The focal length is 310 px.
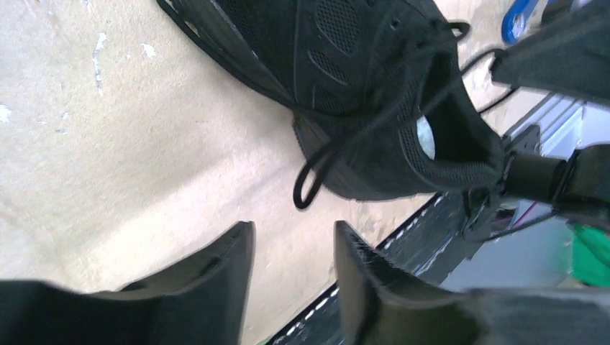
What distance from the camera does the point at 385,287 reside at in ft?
0.237

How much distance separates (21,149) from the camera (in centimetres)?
14.5

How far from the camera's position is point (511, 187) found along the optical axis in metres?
0.403

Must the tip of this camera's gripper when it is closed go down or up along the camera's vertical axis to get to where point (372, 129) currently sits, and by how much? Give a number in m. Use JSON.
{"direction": "up", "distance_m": 0.050}

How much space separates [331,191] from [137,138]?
141 millimetres

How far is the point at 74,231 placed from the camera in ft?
0.536

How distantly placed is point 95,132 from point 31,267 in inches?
2.98

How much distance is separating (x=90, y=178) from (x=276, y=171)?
0.372 ft

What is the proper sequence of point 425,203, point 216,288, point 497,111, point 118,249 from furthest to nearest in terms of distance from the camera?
point 497,111 → point 425,203 → point 118,249 → point 216,288

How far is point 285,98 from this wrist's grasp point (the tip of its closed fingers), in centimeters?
7.6

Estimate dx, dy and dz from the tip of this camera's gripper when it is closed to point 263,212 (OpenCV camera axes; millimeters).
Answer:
(-26, 2, 81)

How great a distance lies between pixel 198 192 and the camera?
198mm

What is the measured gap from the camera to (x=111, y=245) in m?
0.175

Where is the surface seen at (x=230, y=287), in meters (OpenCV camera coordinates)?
(-0.026, 0.037, 0.102)

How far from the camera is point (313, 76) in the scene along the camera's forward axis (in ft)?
0.515

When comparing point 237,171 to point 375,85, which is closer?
point 375,85

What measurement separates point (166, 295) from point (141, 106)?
0.142m

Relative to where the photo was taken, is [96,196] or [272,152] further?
[272,152]

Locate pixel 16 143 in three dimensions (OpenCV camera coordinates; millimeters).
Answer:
(-137, -15, 143)

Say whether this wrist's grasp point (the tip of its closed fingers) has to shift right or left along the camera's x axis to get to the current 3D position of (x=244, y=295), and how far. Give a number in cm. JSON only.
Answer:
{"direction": "left", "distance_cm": 1.9}

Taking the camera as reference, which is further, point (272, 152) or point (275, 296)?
point (275, 296)

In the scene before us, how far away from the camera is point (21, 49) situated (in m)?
0.138

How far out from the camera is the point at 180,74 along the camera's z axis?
0.178 meters

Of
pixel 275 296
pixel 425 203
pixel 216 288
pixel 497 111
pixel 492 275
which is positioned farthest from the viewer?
pixel 492 275

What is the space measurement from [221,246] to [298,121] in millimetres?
128

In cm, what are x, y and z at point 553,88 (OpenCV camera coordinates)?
(12.3, -4.4, 15.4)

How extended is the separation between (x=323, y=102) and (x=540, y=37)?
4.23 inches
